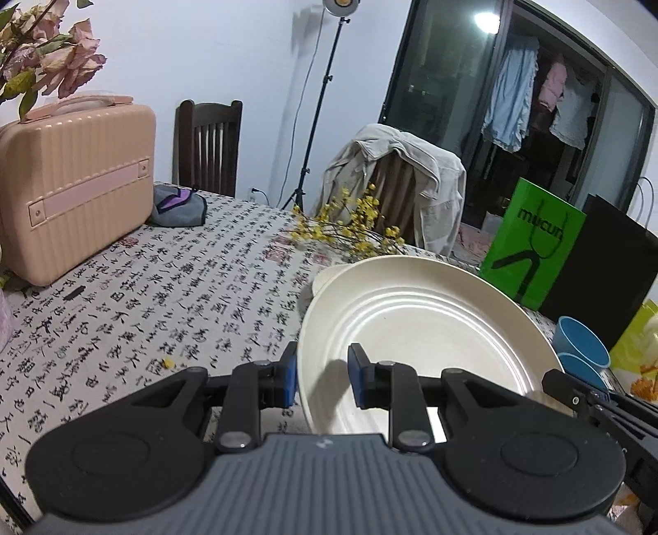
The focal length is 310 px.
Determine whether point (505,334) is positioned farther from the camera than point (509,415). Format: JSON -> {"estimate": true}
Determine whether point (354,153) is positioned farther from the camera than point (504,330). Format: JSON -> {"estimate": true}
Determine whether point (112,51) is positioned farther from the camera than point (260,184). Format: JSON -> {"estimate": false}
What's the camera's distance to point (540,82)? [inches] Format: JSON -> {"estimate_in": 73.5}
